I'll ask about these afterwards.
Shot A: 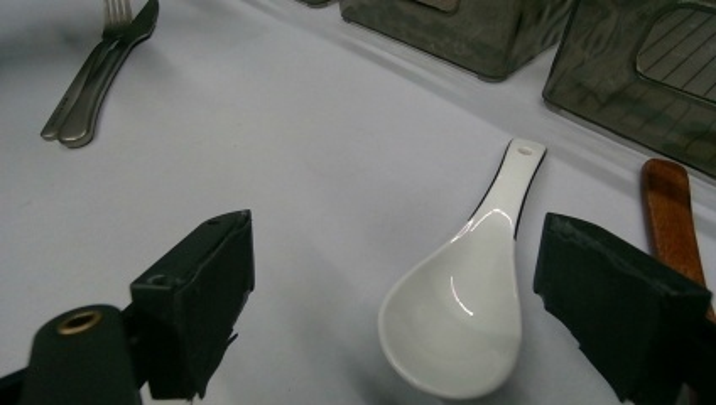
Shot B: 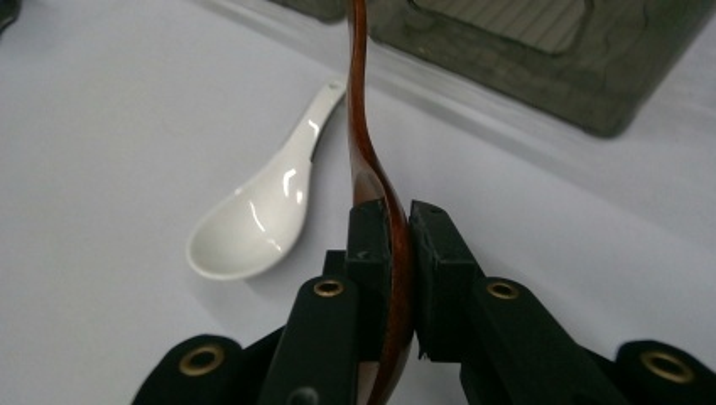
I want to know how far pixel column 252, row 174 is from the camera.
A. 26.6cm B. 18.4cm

B. 18.4cm

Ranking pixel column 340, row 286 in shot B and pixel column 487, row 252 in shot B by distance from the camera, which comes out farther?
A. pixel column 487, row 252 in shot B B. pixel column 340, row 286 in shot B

A. pixel column 487, row 252 in shot B

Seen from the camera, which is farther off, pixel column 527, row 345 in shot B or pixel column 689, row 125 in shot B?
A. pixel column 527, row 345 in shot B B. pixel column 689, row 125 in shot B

B. pixel column 689, row 125 in shot B

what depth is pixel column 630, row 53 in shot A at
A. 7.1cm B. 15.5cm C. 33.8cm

B. 15.5cm

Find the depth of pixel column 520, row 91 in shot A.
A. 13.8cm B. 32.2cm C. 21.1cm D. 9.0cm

C. 21.1cm

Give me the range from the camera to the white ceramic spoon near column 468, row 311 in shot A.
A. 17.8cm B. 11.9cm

B. 11.9cm

